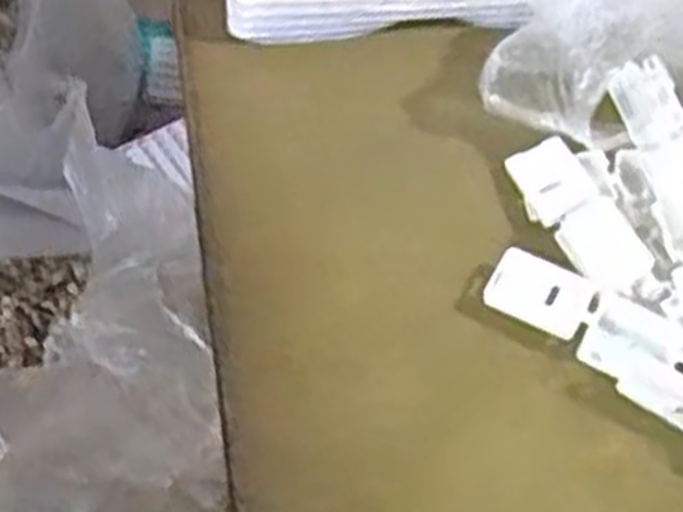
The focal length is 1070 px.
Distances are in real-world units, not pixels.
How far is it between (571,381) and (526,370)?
13 millimetres

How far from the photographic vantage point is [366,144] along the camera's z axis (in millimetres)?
330

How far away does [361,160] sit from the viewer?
12.90 inches

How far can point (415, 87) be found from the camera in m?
0.34

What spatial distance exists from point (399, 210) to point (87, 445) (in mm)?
491

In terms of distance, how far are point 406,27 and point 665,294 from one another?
12.5 cm

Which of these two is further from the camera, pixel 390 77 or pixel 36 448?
pixel 36 448

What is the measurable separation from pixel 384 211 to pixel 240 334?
2.37 inches

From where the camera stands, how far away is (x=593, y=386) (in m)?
0.29

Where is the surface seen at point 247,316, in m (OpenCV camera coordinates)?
(-0.026, 0.017, 0.296)

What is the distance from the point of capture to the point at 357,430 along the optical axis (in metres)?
0.28

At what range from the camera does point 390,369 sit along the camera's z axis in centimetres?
29.5

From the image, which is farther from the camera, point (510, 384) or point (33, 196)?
point (33, 196)

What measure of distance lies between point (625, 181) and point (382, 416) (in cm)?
10.6

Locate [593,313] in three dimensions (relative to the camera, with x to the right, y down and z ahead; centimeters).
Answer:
(7.1, 1.6, 29.7)

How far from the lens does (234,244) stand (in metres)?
0.31

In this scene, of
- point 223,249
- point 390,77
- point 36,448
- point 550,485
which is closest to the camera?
point 550,485

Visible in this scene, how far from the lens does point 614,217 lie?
1.004 feet

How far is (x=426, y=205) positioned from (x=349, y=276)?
34 mm

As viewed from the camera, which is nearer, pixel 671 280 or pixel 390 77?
pixel 671 280

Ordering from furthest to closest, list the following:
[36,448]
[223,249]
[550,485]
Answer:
1. [36,448]
2. [223,249]
3. [550,485]

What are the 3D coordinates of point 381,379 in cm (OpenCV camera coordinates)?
(1.1, 3.4, 29.3)

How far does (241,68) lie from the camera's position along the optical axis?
34.4 centimetres
